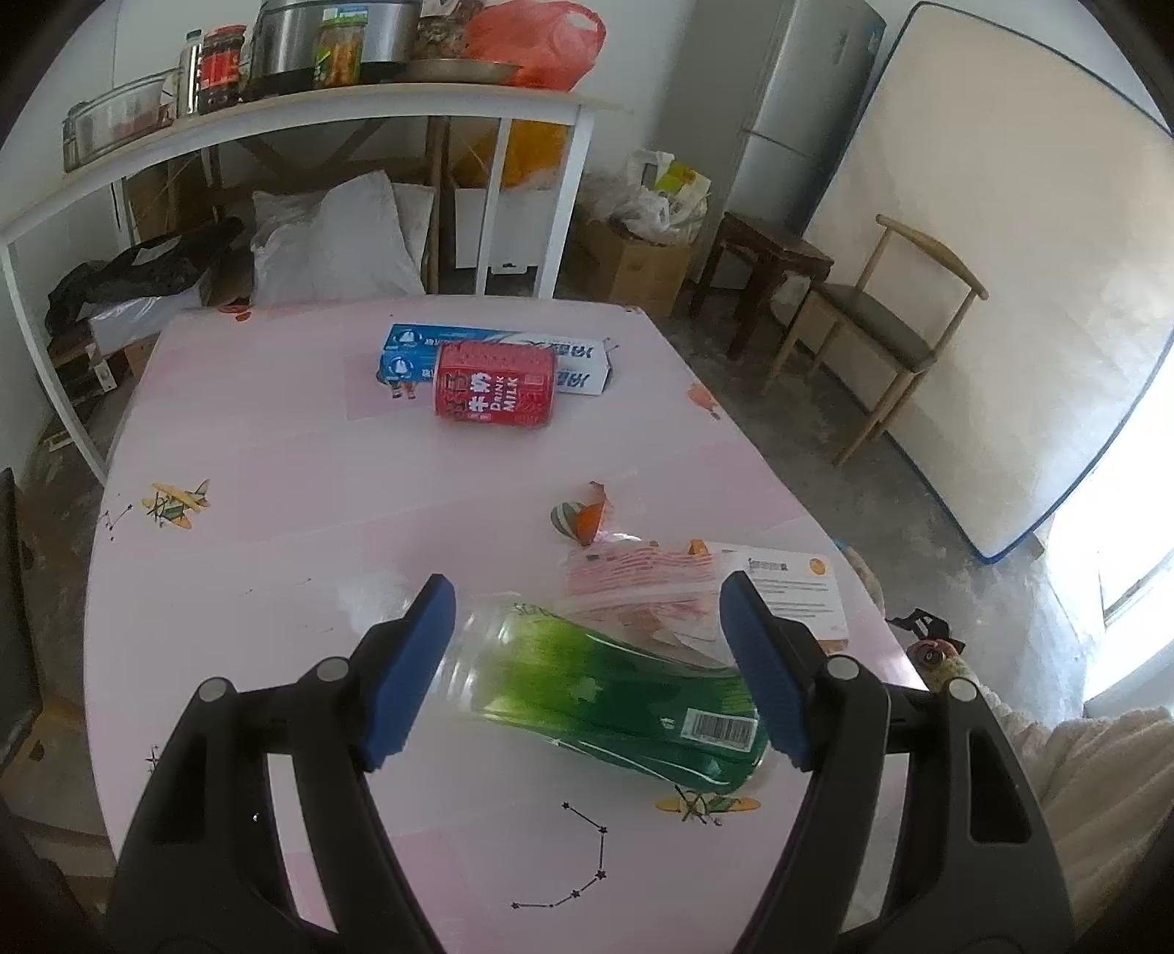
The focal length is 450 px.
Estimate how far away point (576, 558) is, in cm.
29.0
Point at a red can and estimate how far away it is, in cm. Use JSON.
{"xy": [491, 382], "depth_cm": 31.4}
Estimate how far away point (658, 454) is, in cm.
38.0
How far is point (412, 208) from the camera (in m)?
1.018
